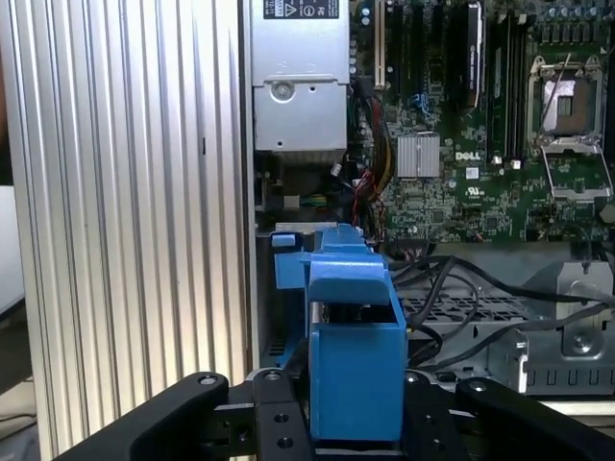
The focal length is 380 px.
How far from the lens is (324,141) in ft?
0.849

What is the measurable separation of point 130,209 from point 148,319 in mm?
123

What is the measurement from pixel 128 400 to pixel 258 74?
15.15 inches

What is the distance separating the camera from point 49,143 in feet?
1.332

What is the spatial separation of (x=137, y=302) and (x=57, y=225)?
0.398 ft

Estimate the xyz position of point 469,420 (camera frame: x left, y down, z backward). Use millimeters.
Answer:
(-44, 50, -102)

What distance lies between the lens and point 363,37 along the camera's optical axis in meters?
0.385

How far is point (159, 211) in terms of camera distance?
41.4 centimetres

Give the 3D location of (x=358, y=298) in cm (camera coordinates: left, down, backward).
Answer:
(-1.3, 1.6, -9.9)

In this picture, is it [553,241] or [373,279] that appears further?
[553,241]

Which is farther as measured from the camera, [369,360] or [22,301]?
[22,301]

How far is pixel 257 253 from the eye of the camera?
0.281m

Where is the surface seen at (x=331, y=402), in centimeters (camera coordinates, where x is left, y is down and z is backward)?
(-0.6, 4.3, -9.8)

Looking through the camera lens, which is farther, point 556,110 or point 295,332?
point 556,110

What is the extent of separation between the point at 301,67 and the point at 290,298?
207 mm

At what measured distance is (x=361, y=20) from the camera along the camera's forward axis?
15.03 inches

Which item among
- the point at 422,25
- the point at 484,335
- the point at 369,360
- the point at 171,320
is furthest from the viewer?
the point at 171,320

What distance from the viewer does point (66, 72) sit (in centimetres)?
40.2

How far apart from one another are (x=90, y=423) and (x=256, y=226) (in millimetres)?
341

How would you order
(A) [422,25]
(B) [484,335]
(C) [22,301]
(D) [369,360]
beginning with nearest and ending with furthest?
(D) [369,360]
(B) [484,335]
(A) [422,25]
(C) [22,301]

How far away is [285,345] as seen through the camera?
0.348m

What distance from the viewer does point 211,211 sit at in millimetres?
416

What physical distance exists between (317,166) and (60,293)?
0.317 m
